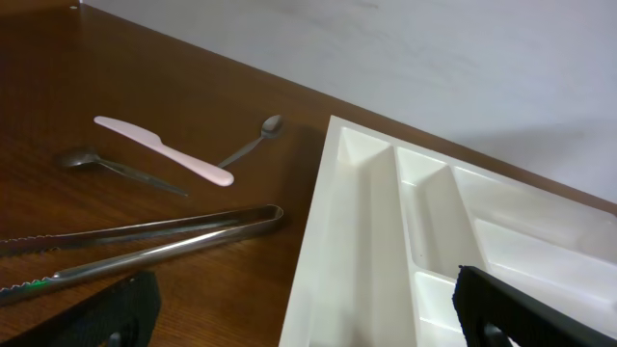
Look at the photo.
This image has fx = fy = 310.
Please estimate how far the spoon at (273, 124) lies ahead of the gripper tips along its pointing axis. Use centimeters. Roughly 37.6 cm ahead of the tips.
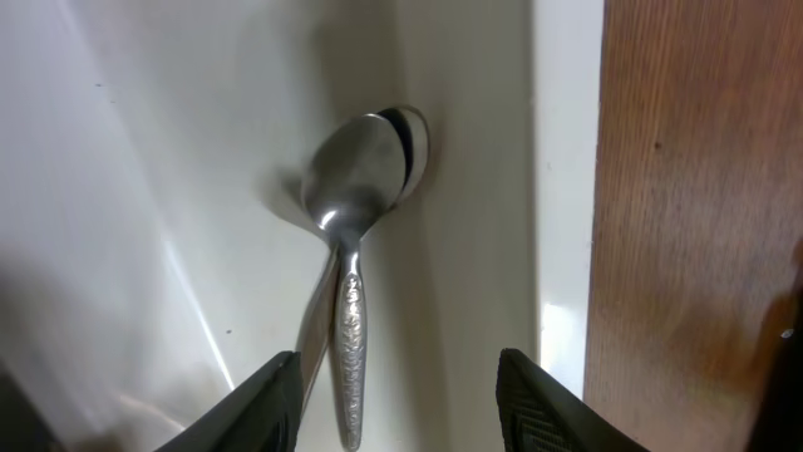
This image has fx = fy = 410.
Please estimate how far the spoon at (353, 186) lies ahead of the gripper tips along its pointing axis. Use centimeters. Roughly 3.3 cm ahead of the tips.
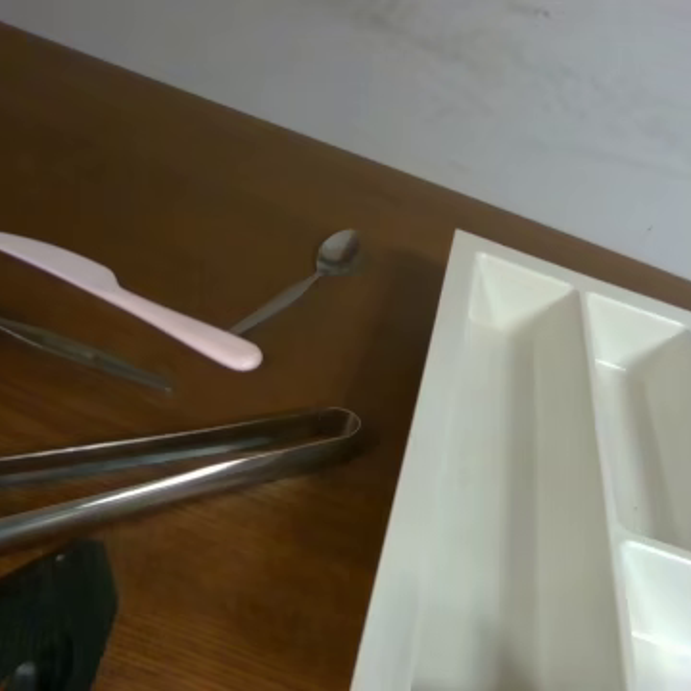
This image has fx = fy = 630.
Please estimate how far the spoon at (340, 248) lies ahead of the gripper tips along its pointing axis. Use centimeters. Roughly 37.7 cm ahead of the tips.
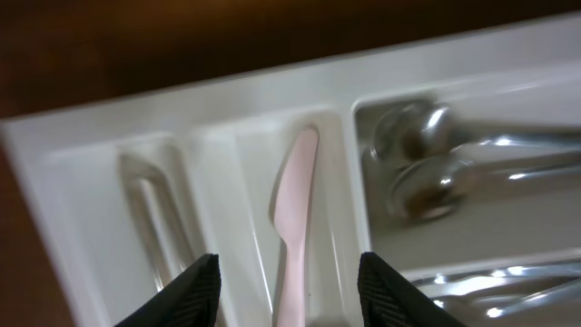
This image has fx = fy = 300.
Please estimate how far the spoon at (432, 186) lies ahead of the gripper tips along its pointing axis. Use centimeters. Roughly 8.6 cm ahead of the tips.
